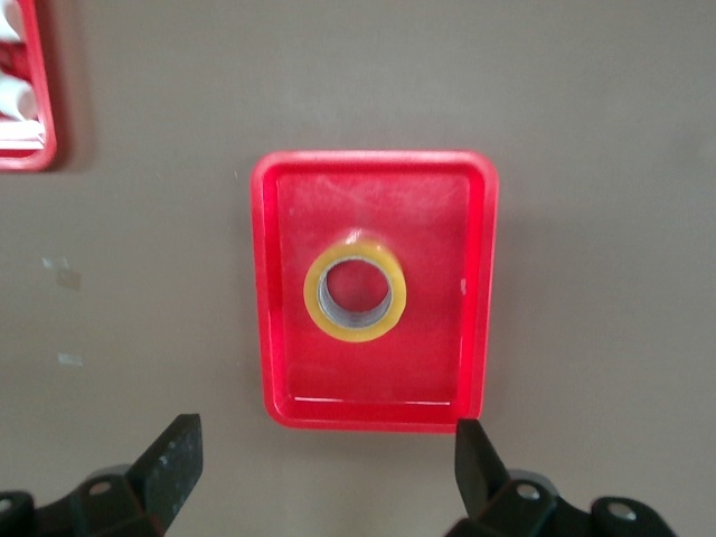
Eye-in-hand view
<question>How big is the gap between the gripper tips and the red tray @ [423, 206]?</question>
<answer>approximately 36.2 cm</answer>
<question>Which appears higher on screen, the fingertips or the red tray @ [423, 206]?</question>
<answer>the red tray @ [423, 206]</answer>
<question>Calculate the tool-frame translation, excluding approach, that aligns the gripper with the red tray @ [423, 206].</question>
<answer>right by 8.5 cm and up by 9.3 cm</answer>
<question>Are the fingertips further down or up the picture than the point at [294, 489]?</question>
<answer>up</answer>
